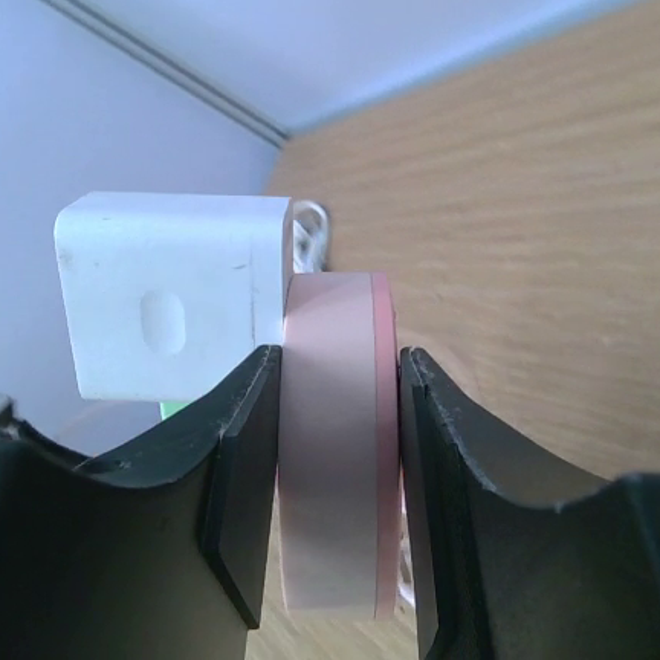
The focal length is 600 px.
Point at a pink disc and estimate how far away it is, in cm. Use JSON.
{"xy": [338, 416], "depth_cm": 13.1}
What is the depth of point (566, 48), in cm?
47.8
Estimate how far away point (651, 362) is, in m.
0.312
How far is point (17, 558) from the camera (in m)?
0.035
